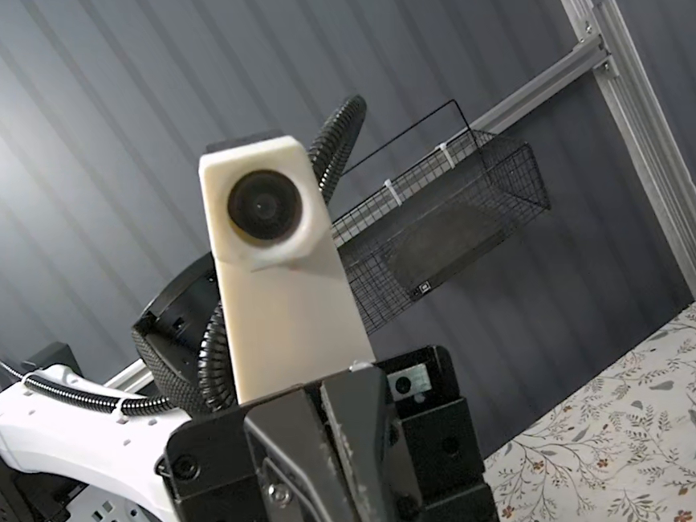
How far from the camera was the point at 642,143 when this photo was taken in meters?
0.798

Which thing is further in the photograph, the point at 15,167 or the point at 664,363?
the point at 15,167

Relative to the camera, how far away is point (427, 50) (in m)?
0.779

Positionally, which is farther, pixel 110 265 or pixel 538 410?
pixel 538 410

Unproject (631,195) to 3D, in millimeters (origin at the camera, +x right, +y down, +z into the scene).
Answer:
(443, -94, 821)

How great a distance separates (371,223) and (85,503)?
1.514ft

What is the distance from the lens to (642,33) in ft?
2.428

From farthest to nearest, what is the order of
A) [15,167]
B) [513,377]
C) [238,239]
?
[513,377]
[15,167]
[238,239]

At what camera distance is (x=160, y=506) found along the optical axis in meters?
0.322

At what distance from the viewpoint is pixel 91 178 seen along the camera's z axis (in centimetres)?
74.7

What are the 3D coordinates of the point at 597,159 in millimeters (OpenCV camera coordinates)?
(381, -142, 812)

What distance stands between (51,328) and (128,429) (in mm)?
464

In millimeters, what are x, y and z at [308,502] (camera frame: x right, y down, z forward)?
(-9, 54, 124)

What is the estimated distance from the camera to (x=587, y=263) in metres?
0.821

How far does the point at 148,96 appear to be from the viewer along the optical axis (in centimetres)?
74.8

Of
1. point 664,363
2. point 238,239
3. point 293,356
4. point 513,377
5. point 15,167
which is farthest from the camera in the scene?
point 513,377

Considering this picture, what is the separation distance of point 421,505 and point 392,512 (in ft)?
0.195

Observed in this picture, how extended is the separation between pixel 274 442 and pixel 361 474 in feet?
0.109

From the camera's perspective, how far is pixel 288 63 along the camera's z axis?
762 millimetres

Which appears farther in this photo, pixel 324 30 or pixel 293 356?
pixel 324 30

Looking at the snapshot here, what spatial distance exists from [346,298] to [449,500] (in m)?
0.073

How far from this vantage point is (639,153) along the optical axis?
807 millimetres

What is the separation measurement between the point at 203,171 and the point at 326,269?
4.6 cm
